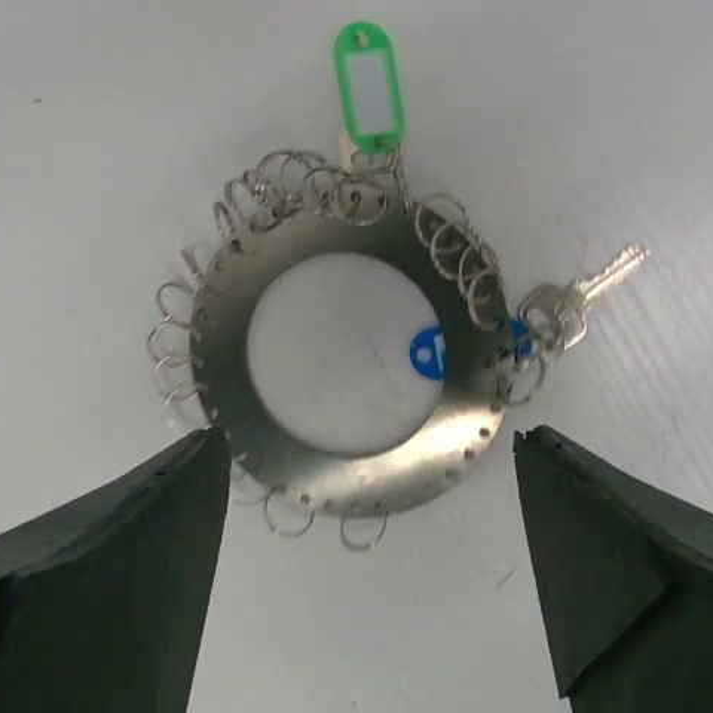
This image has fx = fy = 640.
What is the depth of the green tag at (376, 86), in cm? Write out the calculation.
Real size ~ 2.3 cm
Edge pixels: (341, 92), (397, 83)
Apparent size = sqrt((397 - 341)**2 + (92 - 83)**2) = 57 px
Depth = focal length * real size / apparent size = 640 * 2.3 / 57 = 25.8 cm
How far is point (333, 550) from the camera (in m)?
0.295
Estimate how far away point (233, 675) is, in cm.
31.9
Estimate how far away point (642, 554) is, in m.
0.079
